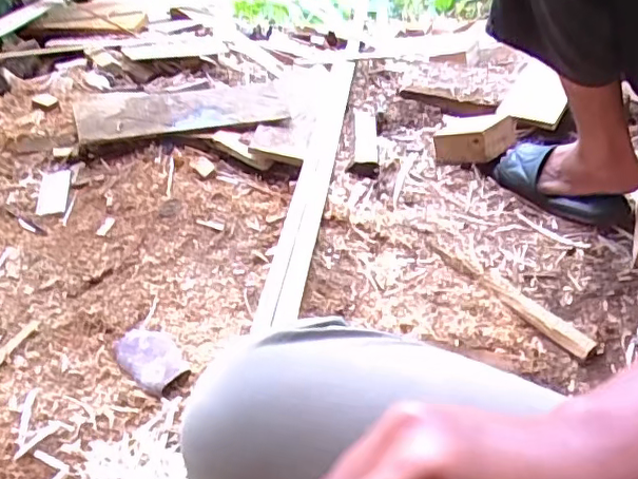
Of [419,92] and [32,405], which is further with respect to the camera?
[419,92]

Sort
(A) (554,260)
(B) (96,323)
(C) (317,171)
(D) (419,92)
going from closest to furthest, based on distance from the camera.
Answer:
(B) (96,323) → (A) (554,260) → (C) (317,171) → (D) (419,92)

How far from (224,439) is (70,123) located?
859mm

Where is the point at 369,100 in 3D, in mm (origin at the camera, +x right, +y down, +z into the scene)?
(107, -294, 1277)

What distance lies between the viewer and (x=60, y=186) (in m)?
0.998

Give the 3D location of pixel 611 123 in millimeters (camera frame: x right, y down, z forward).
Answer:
(408, -161, 838)

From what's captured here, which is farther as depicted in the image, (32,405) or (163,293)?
(163,293)

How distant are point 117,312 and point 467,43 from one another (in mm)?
1154

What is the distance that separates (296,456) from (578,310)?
24.68 inches

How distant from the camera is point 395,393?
1.220 feet

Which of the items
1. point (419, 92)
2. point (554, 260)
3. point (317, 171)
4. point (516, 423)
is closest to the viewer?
point (516, 423)

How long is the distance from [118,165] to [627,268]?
2.695 ft

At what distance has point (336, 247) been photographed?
3.044 ft

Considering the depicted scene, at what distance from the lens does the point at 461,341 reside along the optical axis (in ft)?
2.611

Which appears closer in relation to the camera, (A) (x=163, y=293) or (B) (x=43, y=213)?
(A) (x=163, y=293)

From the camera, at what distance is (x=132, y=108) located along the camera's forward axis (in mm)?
1073

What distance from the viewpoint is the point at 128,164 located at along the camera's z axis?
1.025 m

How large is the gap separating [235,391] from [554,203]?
76.7cm

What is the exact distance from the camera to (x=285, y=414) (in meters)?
0.360

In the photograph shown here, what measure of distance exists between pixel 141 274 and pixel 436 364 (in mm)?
559

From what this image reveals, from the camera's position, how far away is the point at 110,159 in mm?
1028

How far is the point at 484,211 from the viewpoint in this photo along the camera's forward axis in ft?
3.288

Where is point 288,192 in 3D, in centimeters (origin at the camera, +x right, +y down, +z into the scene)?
(-5.1, -7.9, 101.7)
